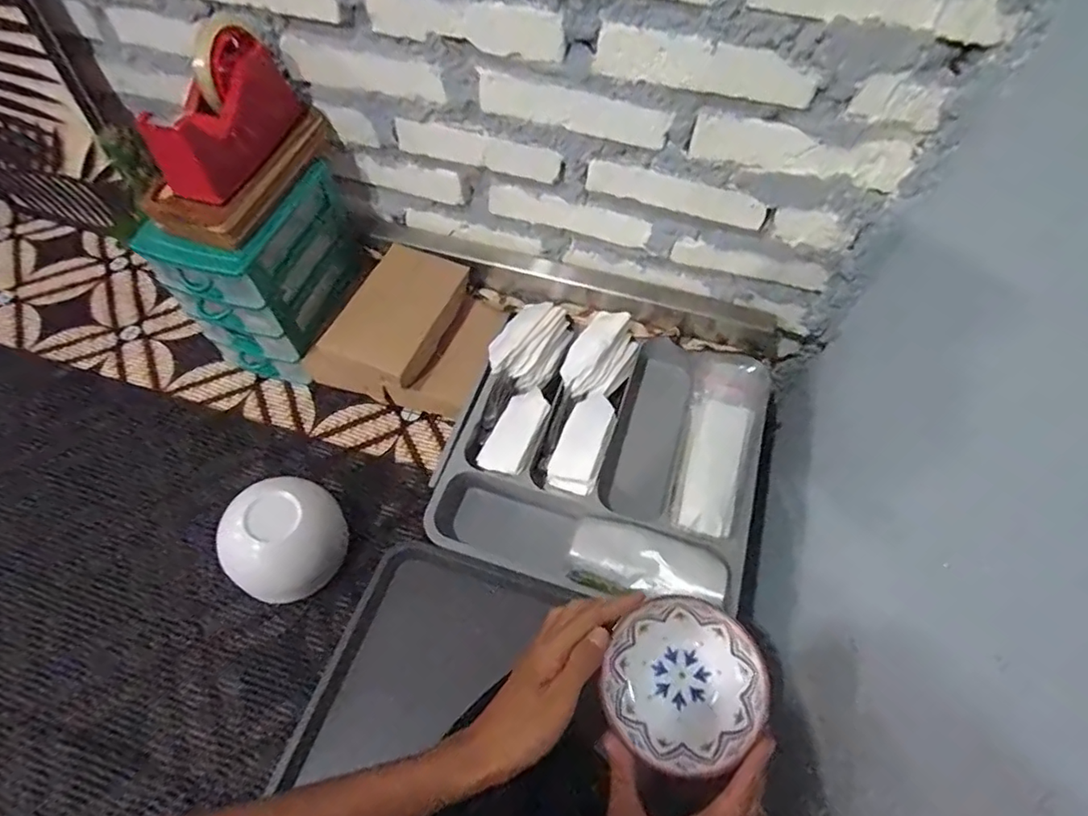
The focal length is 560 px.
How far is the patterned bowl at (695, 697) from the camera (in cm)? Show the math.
Opposite edges: (684, 596), (684, 778)
True size ≈ 14.0 cm
Size in the image = 778 - 596 = 182 px
Distance from the camera = focal length · true size / size in the image = 560 · 14.0 / 182 = 43.1 cm
